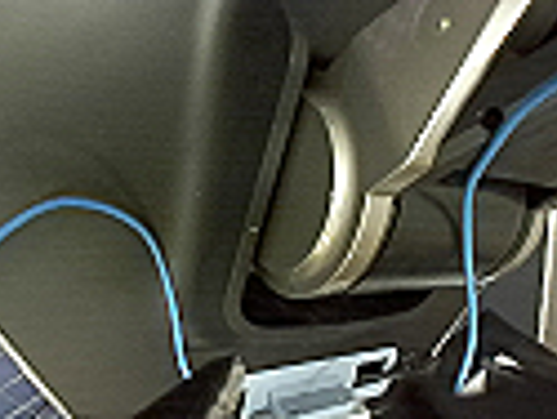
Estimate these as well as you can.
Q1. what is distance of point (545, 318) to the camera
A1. Measured from the camera, point (545, 318) is 146.9 centimeters away.

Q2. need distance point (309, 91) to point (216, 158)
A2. Point (216, 158) lies at a distance from point (309, 91) of about 6.4 centimeters.

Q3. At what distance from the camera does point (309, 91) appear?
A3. Looking through the camera, point (309, 91) is about 21.1 centimeters away.

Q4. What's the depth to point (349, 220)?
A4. From where the picture was taken, point (349, 220) is about 18.8 centimeters away.

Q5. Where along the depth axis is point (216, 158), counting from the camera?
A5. From the viewpoint of this photo, point (216, 158) is 22.8 centimeters away.

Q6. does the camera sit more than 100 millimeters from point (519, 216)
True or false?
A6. true

